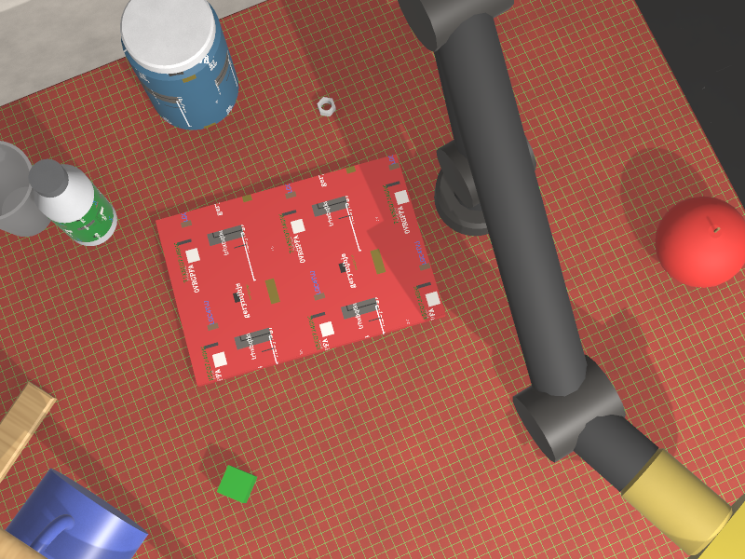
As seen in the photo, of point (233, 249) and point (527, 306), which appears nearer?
point (527, 306)

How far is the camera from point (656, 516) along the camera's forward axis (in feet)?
2.57

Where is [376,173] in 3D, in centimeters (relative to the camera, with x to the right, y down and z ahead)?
(0.4, -10.2, 102.5)

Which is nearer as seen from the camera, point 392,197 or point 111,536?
point 111,536

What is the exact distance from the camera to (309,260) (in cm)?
100.7

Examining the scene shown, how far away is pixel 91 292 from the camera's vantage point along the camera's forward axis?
101.2 centimetres

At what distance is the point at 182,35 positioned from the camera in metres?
0.91

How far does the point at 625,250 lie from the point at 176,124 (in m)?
0.45

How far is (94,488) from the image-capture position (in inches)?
38.33

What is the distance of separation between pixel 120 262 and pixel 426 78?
0.35 m

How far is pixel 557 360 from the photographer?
0.79 metres

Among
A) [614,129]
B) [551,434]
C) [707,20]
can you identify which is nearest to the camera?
[551,434]

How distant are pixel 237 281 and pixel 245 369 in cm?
8.4

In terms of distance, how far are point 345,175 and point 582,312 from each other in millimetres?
261

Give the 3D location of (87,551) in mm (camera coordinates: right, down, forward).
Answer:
(-205, 195, 762)

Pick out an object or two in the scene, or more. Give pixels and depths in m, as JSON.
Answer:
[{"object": "bottle", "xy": [73, 202], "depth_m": 0.915}, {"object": "cube", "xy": [237, 484], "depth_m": 0.949}]

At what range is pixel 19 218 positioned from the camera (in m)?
0.95

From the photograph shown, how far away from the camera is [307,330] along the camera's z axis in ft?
3.26
